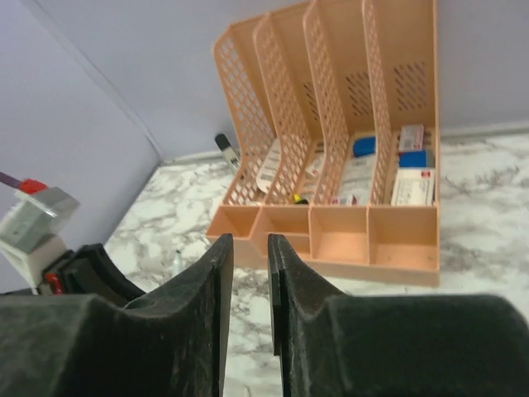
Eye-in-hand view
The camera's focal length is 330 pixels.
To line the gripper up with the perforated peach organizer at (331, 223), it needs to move 10.5 cm right.
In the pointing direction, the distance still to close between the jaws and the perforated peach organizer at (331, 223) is 19.5 cm.
